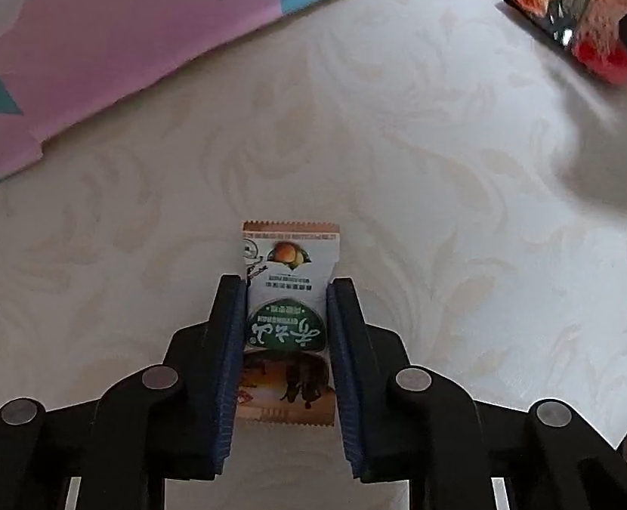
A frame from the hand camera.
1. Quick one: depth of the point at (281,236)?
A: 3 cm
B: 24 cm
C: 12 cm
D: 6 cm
C
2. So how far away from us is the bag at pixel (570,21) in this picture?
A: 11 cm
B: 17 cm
B
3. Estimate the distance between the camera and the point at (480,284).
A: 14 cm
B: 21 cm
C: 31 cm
A
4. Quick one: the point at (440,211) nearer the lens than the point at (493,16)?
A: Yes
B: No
A
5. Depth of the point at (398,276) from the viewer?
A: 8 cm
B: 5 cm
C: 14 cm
C
